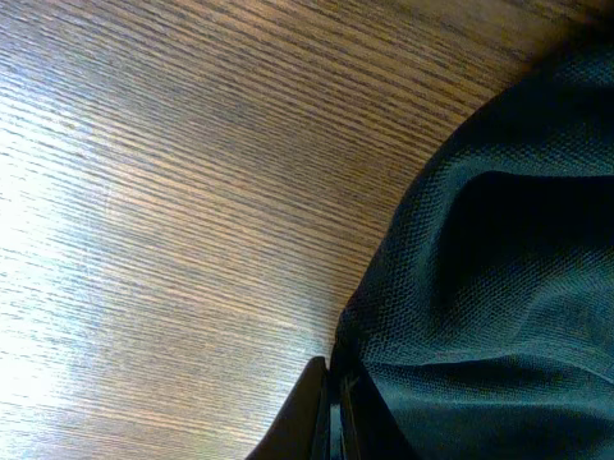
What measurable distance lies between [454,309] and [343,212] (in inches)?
1.78

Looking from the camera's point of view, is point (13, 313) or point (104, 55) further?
point (13, 313)

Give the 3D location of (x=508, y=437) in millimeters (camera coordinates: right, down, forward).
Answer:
(90, 92, 176)

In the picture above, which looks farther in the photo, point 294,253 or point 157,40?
point 294,253

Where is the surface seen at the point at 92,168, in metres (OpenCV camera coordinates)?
(-0.059, -0.017, 0.119)

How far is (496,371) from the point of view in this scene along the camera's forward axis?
0.490 ft

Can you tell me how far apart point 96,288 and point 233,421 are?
7.8 centimetres

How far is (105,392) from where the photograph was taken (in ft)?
0.541

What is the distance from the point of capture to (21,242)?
0.131m

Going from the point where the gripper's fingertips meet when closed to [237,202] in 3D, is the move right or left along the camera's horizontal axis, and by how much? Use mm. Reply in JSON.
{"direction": "left", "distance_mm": 27}

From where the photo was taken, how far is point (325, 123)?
11.1cm

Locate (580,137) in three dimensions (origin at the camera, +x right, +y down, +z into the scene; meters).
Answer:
(0.071, -0.024, 0.103)

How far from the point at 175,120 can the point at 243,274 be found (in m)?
0.051

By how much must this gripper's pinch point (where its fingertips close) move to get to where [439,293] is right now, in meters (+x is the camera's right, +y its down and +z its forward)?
(0.033, -0.015, 0.028)

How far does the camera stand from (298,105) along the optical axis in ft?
0.356

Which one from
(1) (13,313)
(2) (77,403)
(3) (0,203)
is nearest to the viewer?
(3) (0,203)

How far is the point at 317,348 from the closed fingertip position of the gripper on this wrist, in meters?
0.057

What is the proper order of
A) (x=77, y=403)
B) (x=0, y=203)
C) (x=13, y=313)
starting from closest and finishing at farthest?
1. (x=0, y=203)
2. (x=13, y=313)
3. (x=77, y=403)

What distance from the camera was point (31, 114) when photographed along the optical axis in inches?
4.41

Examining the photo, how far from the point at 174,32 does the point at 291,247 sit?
0.215 ft

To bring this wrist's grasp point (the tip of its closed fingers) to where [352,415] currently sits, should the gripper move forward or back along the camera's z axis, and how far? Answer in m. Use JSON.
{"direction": "back", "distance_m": 0.029}

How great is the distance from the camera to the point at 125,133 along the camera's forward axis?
0.114 metres

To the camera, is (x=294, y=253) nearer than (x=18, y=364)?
Yes

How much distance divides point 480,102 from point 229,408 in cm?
14.4

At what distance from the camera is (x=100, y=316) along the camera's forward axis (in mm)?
146

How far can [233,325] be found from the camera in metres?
0.147

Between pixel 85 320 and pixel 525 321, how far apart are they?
14.8 centimetres
